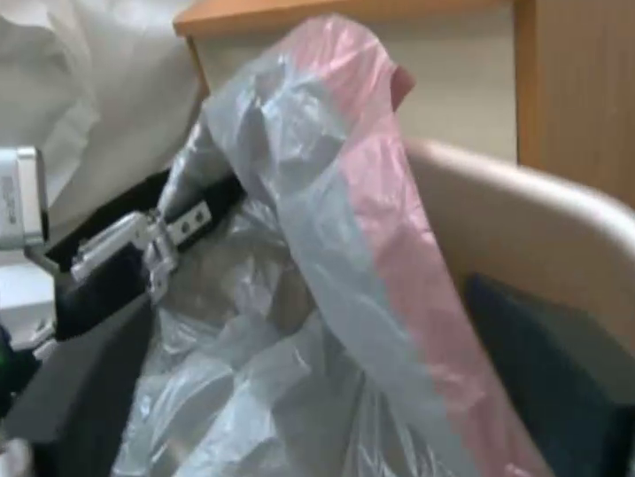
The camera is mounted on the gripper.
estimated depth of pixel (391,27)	31.0 cm
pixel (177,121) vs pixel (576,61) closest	pixel (576,61)
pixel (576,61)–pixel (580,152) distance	6.6 cm
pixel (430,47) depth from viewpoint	30.0 cm
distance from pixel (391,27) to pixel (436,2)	5.1 cm
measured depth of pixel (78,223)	48.5 cm
